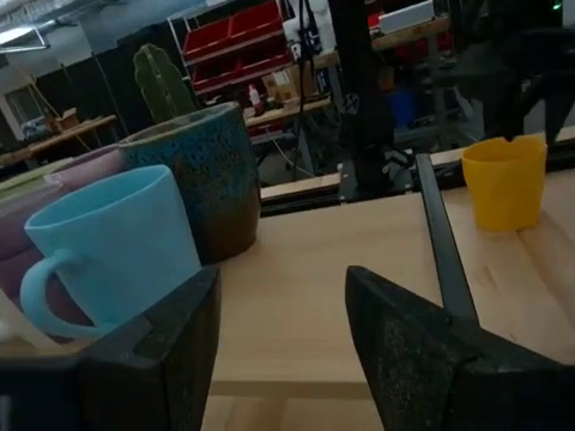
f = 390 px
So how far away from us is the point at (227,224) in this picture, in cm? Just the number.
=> 29.5
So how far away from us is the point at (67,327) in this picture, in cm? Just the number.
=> 18.2
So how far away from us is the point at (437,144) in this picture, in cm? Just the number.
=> 251.2
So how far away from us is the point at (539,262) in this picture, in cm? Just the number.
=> 43.5
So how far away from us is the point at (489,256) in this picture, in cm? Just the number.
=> 46.8
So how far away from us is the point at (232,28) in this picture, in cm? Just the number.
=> 314.2
